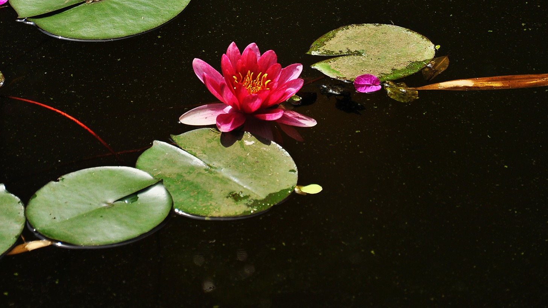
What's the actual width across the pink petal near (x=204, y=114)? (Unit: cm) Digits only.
1.8
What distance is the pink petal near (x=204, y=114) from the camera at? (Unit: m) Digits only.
0.635
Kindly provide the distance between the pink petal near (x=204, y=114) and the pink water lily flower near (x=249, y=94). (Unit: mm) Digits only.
47
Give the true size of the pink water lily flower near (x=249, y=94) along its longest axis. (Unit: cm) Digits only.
12.3
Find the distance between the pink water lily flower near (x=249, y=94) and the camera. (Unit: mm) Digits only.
633
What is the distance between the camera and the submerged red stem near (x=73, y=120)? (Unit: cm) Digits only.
63.9
